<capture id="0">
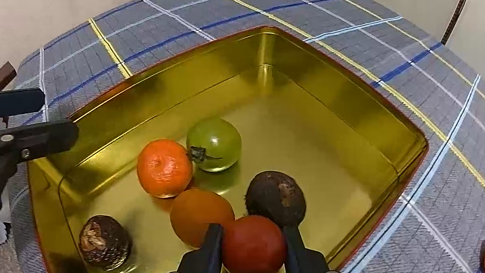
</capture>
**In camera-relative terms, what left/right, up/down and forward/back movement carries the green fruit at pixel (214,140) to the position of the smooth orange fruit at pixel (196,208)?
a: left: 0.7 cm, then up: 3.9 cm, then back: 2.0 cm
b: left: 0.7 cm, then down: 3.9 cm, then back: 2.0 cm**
b: left: 0.7 cm, then down: 3.9 cm, then back: 2.0 cm

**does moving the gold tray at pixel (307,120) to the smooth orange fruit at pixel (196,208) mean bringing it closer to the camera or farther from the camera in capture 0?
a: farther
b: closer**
b: closer

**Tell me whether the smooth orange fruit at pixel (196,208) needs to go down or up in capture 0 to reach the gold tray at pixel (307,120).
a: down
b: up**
b: up

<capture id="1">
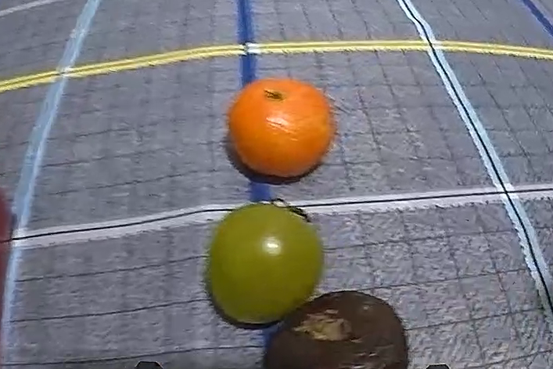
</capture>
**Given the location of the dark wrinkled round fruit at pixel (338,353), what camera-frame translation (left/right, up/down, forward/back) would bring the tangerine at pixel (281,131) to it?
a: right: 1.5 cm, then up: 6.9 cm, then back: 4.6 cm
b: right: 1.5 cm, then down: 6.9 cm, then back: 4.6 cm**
b: right: 1.5 cm, then down: 6.9 cm, then back: 4.6 cm

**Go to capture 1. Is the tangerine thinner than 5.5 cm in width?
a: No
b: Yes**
b: Yes

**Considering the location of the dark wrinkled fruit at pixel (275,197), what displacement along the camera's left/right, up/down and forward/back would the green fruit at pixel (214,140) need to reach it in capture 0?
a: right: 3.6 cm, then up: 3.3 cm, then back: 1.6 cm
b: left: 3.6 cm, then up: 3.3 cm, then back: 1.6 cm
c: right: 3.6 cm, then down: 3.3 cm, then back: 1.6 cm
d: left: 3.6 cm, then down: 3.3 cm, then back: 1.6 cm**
c: right: 3.6 cm, then down: 3.3 cm, then back: 1.6 cm

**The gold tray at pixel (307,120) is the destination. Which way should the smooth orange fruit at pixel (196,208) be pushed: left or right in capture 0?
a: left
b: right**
b: right

